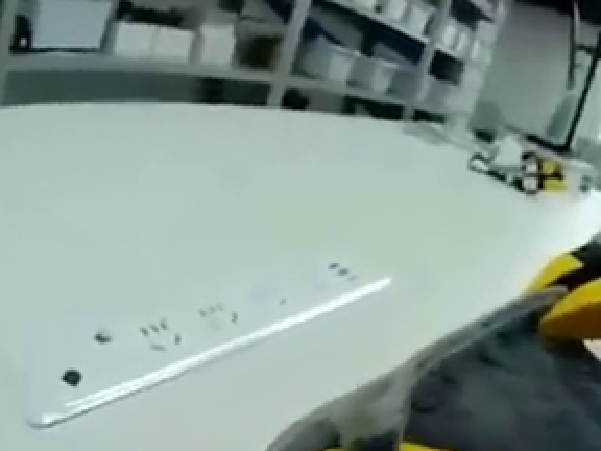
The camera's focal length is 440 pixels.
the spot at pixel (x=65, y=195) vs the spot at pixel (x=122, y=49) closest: the spot at pixel (x=65, y=195)
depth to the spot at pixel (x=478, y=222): 23 inches
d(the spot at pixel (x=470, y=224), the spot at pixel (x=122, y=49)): 77 inches
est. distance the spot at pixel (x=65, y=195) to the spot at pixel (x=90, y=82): 87 inches
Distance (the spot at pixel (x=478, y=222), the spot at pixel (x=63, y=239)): 21 inches
